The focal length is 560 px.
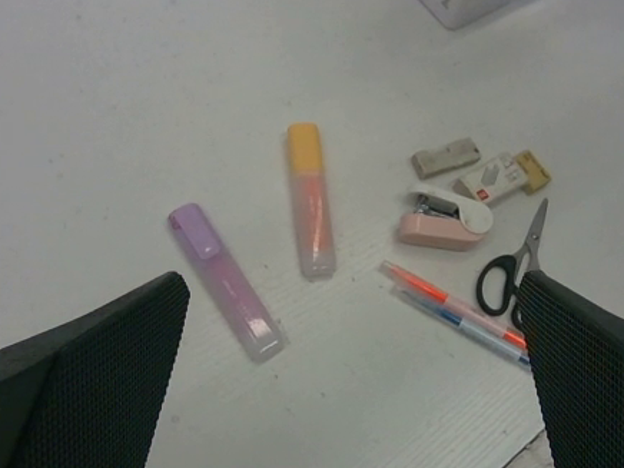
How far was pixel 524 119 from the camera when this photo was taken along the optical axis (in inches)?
18.45

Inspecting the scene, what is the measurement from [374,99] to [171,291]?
348 mm

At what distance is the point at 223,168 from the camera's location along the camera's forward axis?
0.42 meters

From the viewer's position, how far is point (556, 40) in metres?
0.51

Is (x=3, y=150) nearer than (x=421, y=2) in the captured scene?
Yes

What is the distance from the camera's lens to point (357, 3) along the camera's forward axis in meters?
0.50

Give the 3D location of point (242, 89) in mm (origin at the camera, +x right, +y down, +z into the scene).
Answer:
(-54, -115, 449)

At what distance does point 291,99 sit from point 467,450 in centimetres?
29.1

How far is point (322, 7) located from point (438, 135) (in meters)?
0.16

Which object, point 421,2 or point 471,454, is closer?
point 471,454

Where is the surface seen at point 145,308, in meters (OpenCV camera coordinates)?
(-0.037, 0.017, 0.131)

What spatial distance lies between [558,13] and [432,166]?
0.805 ft

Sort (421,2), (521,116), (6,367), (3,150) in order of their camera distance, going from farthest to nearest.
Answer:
(421,2) → (521,116) → (3,150) → (6,367)

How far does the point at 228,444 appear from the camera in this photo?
0.35 m

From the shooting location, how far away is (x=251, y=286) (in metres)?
0.38

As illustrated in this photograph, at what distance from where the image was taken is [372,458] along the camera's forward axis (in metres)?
0.35

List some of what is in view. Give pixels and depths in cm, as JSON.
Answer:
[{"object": "lilac highlighter", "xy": [225, 281], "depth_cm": 37.7}, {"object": "orange highlighter", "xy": [309, 199], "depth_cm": 40.2}]

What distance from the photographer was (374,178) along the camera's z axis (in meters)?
0.43
